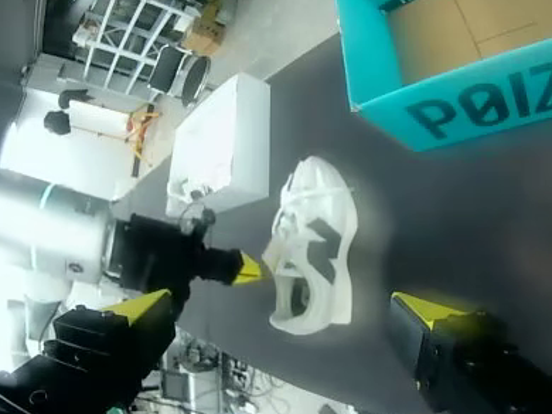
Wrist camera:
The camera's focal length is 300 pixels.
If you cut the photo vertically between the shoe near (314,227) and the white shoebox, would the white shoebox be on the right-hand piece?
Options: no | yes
no
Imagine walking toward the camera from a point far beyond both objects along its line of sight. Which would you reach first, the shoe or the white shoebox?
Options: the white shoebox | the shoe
the white shoebox
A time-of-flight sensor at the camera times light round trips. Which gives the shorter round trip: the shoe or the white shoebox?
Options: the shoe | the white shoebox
the shoe
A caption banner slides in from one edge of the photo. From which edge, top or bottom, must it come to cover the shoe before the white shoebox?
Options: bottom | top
bottom
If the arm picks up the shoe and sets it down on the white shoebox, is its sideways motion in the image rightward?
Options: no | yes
no
